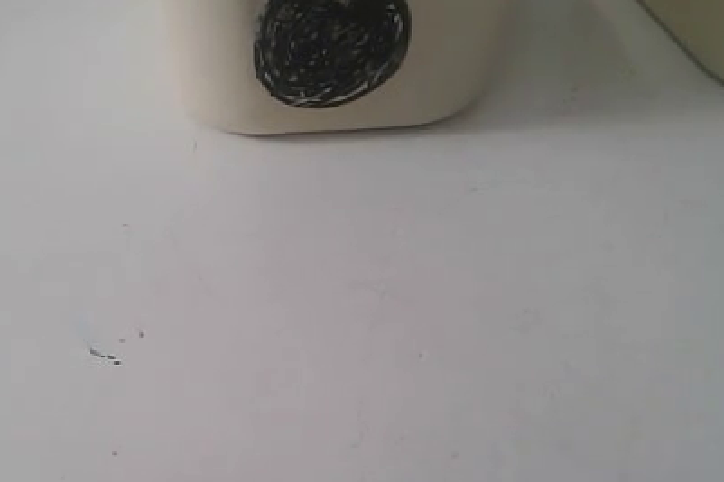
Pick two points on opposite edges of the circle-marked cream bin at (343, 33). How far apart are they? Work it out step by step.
Real size ≈ 15.0 cm
Edges: (168, 34), (499, 34)
Apparent size = 499 - 168 = 331 px
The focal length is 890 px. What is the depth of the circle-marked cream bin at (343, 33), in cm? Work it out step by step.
Depth = focal length * real size / apparent size = 890 * 15.0 / 331 = 40.3 cm
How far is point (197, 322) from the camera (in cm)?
33.5
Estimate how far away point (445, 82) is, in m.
0.41
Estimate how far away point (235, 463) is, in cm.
28.5
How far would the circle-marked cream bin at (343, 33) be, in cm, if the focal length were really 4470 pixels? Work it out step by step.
Depth = focal length * real size / apparent size = 4470 * 15.0 / 331 = 202.6 cm
